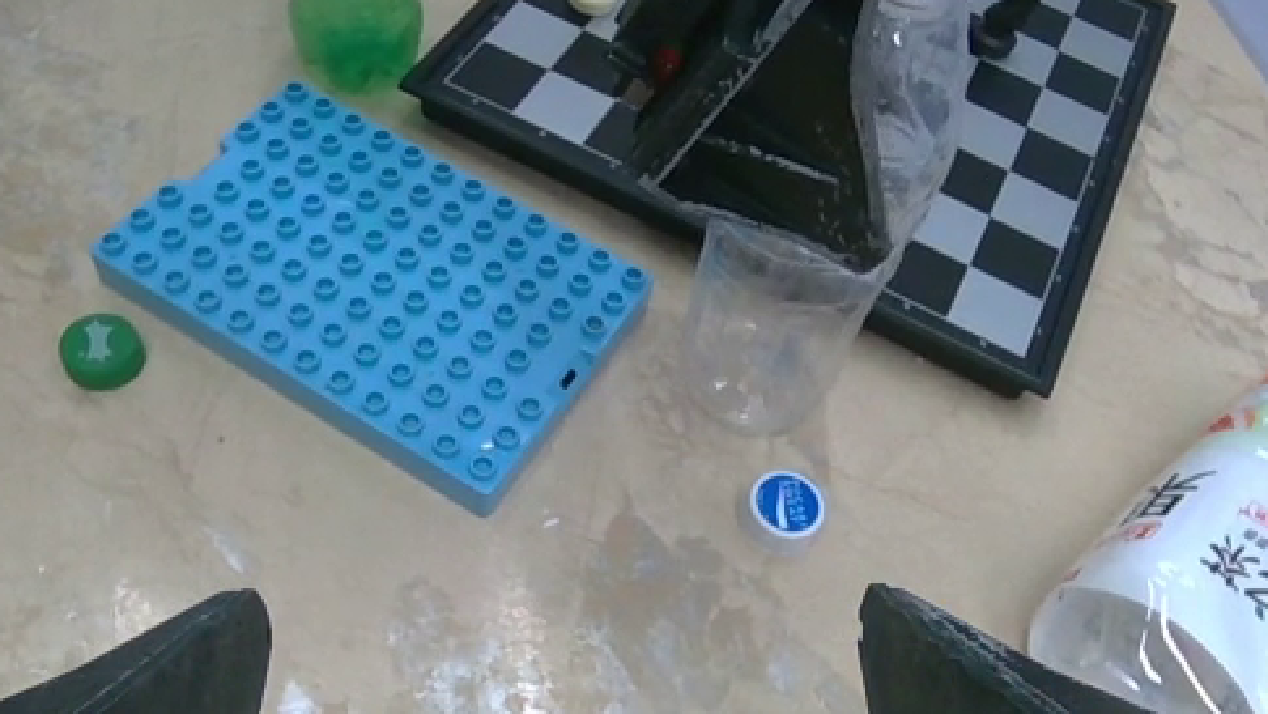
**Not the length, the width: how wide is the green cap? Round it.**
3 centimeters.

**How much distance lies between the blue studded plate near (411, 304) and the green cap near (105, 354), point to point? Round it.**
12 centimeters.

